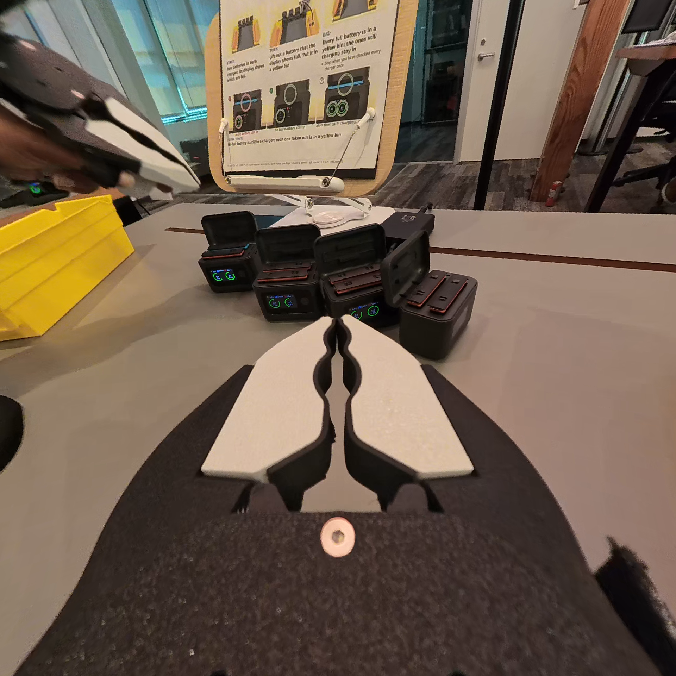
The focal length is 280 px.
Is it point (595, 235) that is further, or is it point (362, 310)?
point (595, 235)

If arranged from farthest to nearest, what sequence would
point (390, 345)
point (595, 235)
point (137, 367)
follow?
point (595, 235) > point (137, 367) > point (390, 345)

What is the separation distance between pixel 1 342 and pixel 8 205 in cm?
43.8

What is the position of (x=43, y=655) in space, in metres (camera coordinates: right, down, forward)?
(-0.042, 0.045, 0.041)

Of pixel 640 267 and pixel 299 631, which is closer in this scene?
pixel 299 631

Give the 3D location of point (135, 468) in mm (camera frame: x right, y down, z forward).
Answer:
(-156, 100, 218)

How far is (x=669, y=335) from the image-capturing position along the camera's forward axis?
24.7 cm

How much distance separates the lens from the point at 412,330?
252 mm

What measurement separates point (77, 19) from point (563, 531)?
192.04 inches

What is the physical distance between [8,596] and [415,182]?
137.91 inches

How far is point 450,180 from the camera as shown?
2.91 meters

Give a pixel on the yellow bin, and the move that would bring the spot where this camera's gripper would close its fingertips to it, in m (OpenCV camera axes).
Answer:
[55, 263], offset (-0.401, -0.097, 0.258)

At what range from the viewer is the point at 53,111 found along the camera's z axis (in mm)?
223

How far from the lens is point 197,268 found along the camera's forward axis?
1.569ft

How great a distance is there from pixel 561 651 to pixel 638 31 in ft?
13.99

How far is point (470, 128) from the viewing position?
3.17 meters

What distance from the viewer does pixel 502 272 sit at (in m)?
0.35

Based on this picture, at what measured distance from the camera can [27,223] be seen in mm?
462
